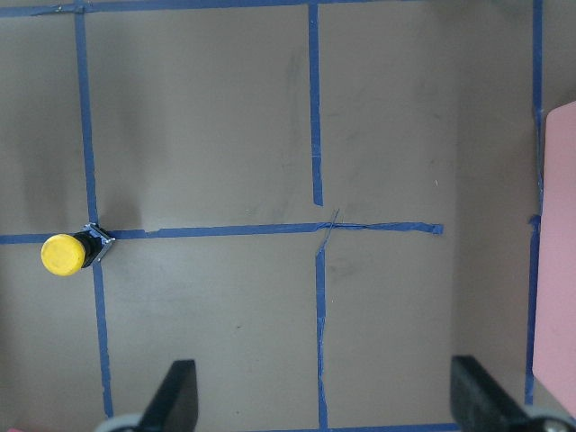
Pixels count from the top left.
Question: the camera and point (x=191, y=175) more than 25 centimeters apart?
Answer: Yep

Question: the camera and point (x=188, y=235) more than 70 centimeters apart?
Answer: Nope

Question: the camera and point (x=139, y=191) more than 70 centimeters apart?
Answer: Nope

Question: the camera and point (x=4, y=246) more than 100 centimeters apart?
Answer: Nope

Question: the camera and point (x=12, y=303) more than 26 centimeters apart?
Answer: Yep

Question: the camera and point (x=395, y=88) more than 70 centimeters apart?
Answer: Nope

Question: What depth does the camera see point (x=262, y=310) at? Use cm.
Answer: Close to 47.1 centimeters.

